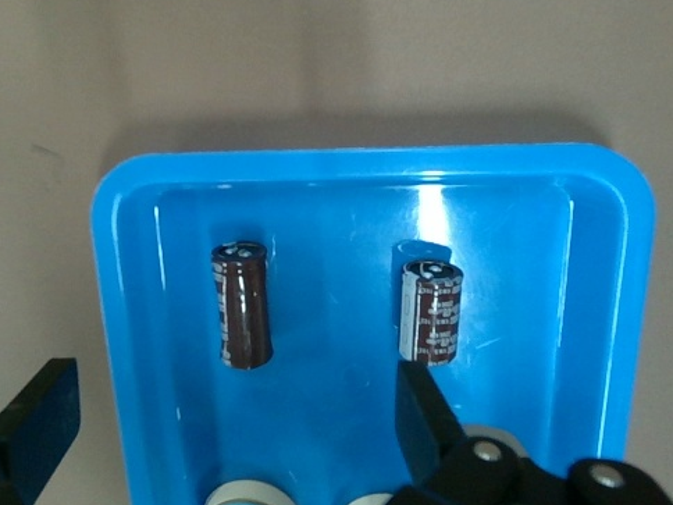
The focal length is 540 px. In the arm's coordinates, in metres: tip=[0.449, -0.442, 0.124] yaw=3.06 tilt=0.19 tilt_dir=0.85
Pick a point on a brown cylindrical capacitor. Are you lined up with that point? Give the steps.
Brown cylindrical capacitor: pixel (237, 262)
Going straight down, the gripper lands at: (279, 243)
Offset right in the picture ≈ -0.019 m
Offset up in the picture ≈ -0.001 m
Picture right, in the arm's axes = (cos(yaw), sin(yaw)) = (cos(3.06), sin(3.06)) = (-0.997, 0.082)
Picture up, in the arm's axes = (-sin(yaw), cos(yaw)) = (-0.082, -0.997)
Move = offset right × picture right + offset up × picture up = -0.019 × (-0.997, 0.082) + (-0.001) × (-0.082, -0.997) = (0.019, -0.001) m
New position = tip + move = (0.449, -0.442) + (0.019, -0.001) = (0.468, -0.443) m
Length of the move = √(0.019² + (-0.001)²) = 0.019 m
Lined up (within 0.02 m)? 0.019 < 0.02, so yes
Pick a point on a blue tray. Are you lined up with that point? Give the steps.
Blue tray: pixel (547, 224)
Going straight down, the gripper lands at: (279, 243)
Offset right in the picture ≈ 0.136 m
Offset up in the picture ≈ 0.013 m
Picture right, in the arm's axes = (cos(yaw), sin(yaw)) = (cos(3.06), sin(3.06)) = (-0.997, 0.082)
Picture up, in the arm's axes = (-sin(yaw), cos(yaw)) = (-0.082, -0.997)
Move = offset right × picture right + offset up × picture up = 0.136 × (-0.997, 0.082) + 0.013 × (-0.082, -0.997) = (-0.137, -0.002) m
New position = tip + move = (0.449, -0.442) + (-0.137, -0.002) = (0.312, -0.444) m
Length of the move = √((-0.137)² + (-0.002)²) = 0.137 m
Lined up (within 0.02 m)? 0.137 ≥ 0.02, so no
